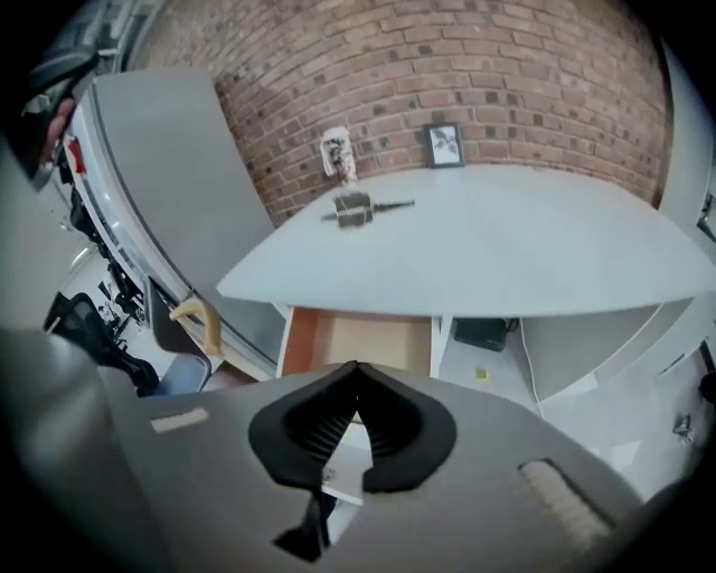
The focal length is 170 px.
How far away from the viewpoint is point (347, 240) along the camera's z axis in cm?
22.3

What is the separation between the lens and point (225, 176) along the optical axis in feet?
1.627

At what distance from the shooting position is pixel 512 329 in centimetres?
73.4

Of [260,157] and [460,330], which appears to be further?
[460,330]

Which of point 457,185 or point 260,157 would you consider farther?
point 260,157

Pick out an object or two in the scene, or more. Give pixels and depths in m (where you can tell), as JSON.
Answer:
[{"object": "open drawer", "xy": [360, 343], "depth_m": 0.361}, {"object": "white desk", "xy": [505, 252]}, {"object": "patterned mug", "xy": [337, 151], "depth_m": 0.440}]

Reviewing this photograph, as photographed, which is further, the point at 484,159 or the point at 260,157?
the point at 260,157

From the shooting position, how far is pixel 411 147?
0.466 meters

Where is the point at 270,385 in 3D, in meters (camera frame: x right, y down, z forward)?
(-0.042, 0.050, 0.068)

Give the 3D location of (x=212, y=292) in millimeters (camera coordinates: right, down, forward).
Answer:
(-509, 40, 487)

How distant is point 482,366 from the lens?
682mm

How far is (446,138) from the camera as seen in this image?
15.52 inches

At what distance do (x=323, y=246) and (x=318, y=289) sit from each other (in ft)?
0.272

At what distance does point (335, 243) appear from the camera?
225 millimetres

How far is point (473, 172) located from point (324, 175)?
20.71 inches

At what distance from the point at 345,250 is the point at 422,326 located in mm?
242

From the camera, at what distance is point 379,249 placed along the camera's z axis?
0.186 meters

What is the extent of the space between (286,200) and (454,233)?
2.564 feet
